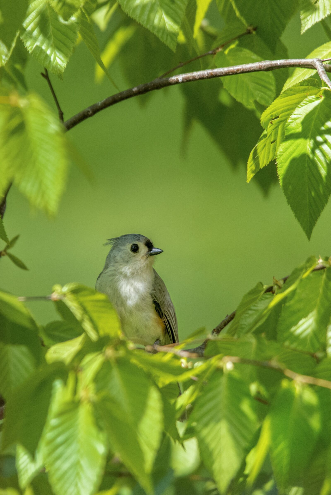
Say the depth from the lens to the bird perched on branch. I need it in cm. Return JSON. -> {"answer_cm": 56.4}
